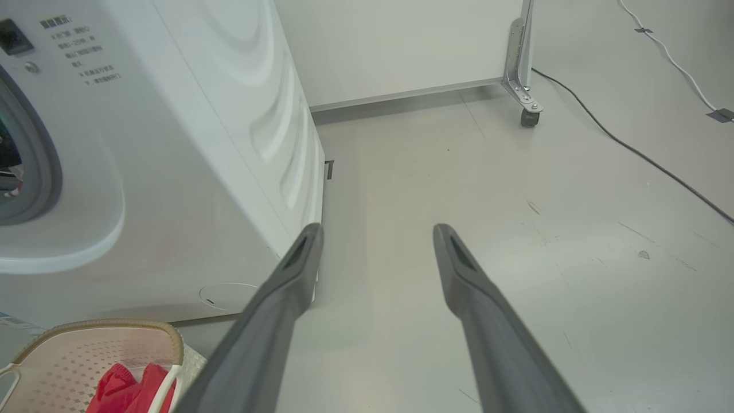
- Relative to the camera, is the spot at (651,320) nearer than the spot at (675,246)? Format: JSON
- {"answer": true}
- Guess how far the spot at (512,104) is from the lens. In meters, please. Round it. Format: JSON
- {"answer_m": 0.87}
- I need to know: is the spot at (170,115) nearer the camera than the spot at (328,287) is? Format: JSON
- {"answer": true}
- Camera distance of the spot at (121,22) in meters? Round it. Format: JSON
- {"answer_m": 0.18}
